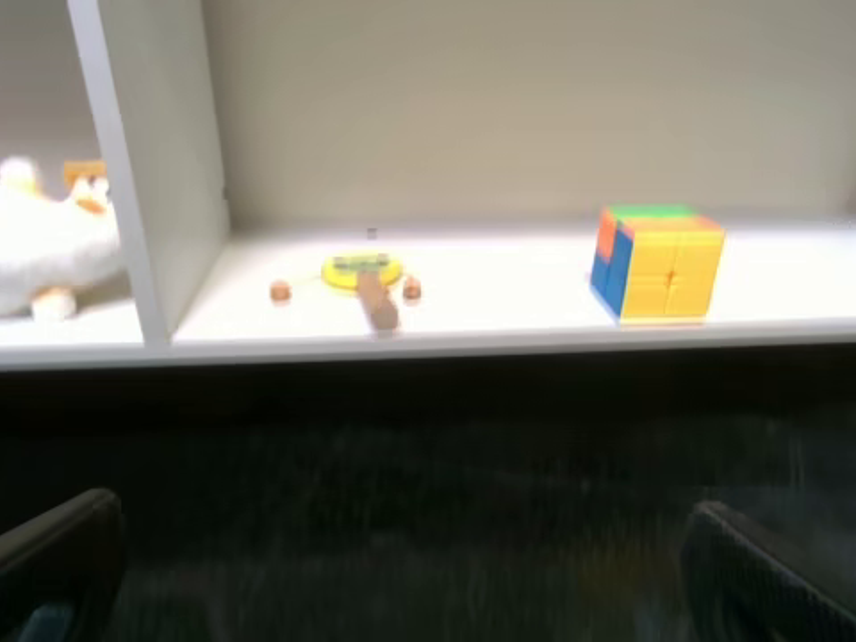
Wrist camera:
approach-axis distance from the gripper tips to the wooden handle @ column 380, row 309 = 21.2 centimeters
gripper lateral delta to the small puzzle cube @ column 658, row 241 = right by 12.8 centimeters
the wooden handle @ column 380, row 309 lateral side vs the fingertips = left
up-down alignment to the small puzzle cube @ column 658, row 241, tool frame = down by 2.8 centimeters
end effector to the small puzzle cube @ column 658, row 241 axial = 22.1 centimeters
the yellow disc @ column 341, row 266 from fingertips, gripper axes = left by 4.5 centimeters / down by 6.6 centimeters / forward by 27.5 centimeters
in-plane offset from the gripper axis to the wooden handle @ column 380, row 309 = left by 1.7 centimeters / down by 6.5 centimeters
